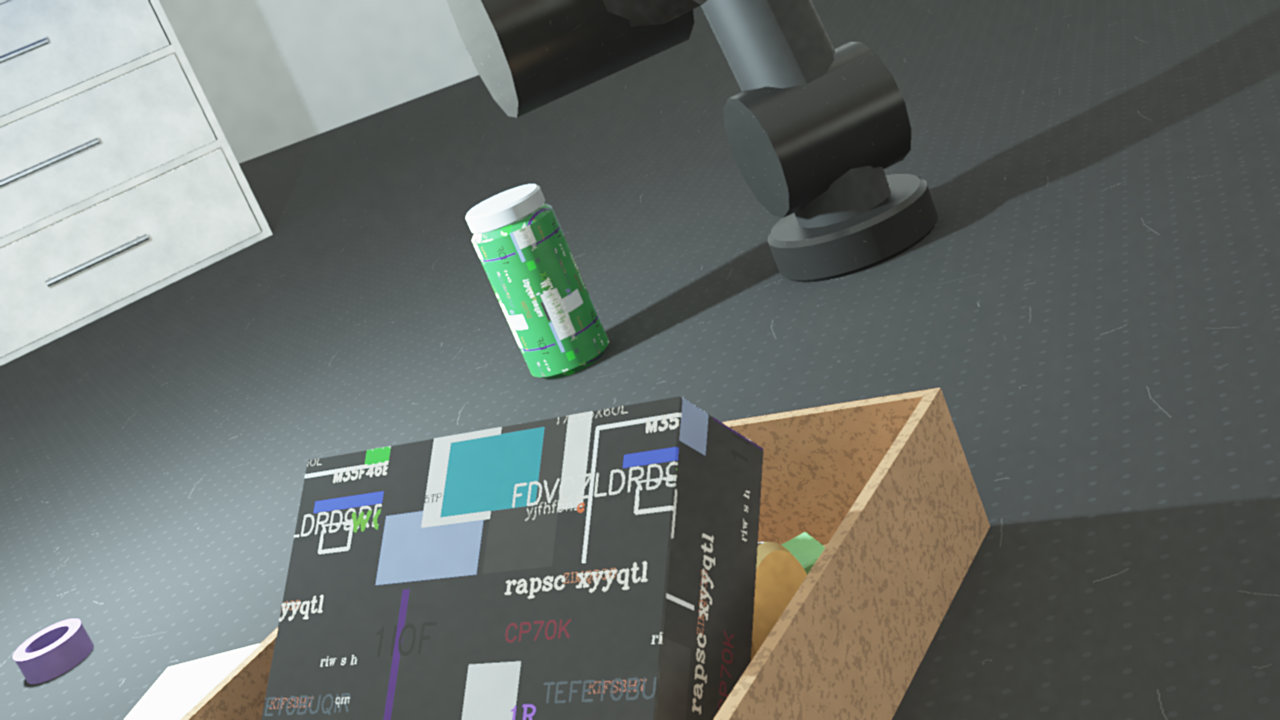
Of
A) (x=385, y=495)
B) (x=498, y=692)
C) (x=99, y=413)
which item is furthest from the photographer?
(x=99, y=413)

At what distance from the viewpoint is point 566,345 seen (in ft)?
3.959

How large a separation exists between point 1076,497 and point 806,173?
1.550 feet

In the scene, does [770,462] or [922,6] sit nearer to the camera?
[770,462]

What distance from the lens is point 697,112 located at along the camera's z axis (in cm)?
204.8

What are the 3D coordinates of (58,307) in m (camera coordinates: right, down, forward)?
(-0.877, -0.079, 2.374)

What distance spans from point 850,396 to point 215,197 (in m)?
1.715

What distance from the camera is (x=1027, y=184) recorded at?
3.986ft

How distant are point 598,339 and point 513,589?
60.2 centimetres

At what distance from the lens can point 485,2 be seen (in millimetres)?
807

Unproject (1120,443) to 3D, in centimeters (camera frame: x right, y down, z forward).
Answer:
(23.6, 4.1, 77.2)

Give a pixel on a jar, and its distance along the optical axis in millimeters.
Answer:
(537, 282), 1190 millimeters

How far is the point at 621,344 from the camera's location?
1242 millimetres

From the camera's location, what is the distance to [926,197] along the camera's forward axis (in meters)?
1.194

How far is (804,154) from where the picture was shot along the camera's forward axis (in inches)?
45.36

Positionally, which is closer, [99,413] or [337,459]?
[337,459]

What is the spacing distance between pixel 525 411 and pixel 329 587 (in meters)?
0.494

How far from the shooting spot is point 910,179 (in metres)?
1.222
